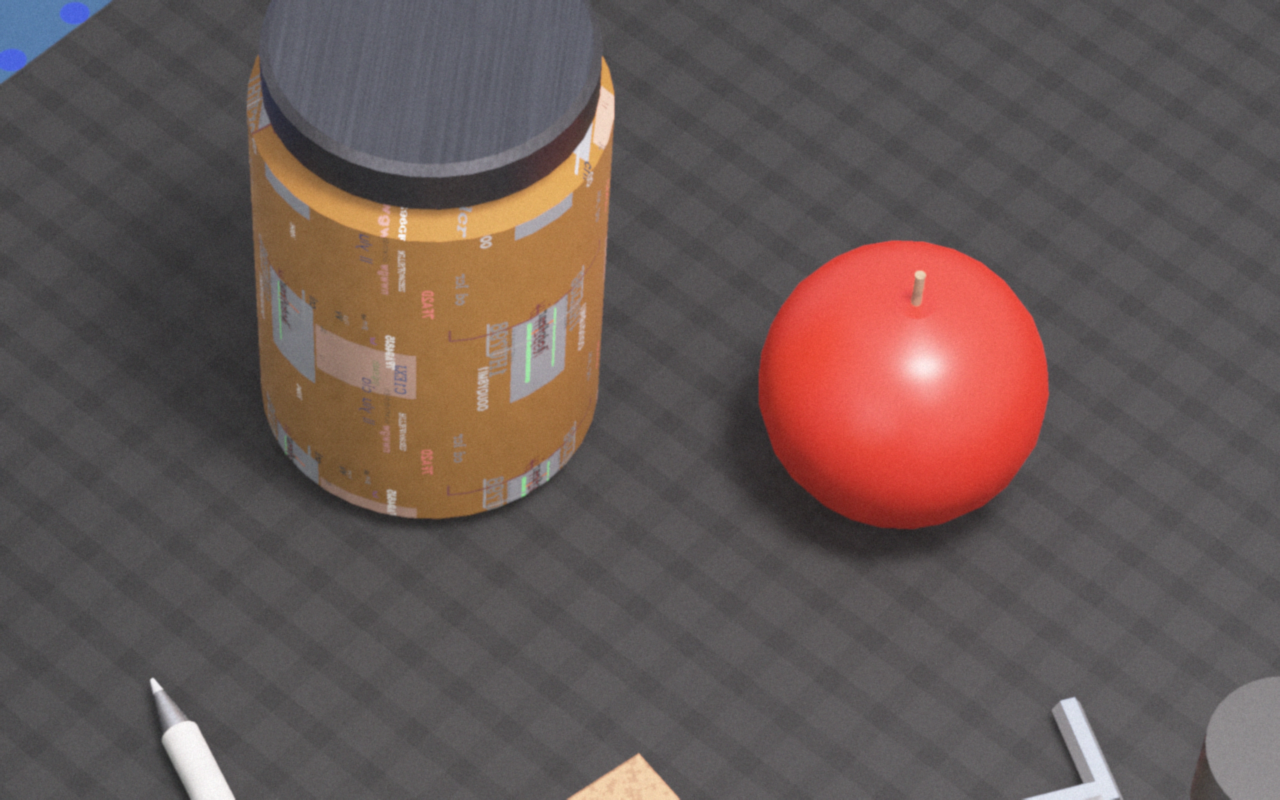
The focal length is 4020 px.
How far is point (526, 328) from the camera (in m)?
0.916
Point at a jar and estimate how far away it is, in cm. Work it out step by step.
Position in the image: (430, 243)
Opposite edges: (255, 259), (605, 259)
Size in pixels = 605 - 255 = 350 px
Real size ≈ 8.1 cm
Depth = focal length × real size / size in pixels = 4020 × 8.1 / 350 = 93.0 cm
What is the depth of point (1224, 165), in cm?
105.0
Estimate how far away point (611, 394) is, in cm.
99.6
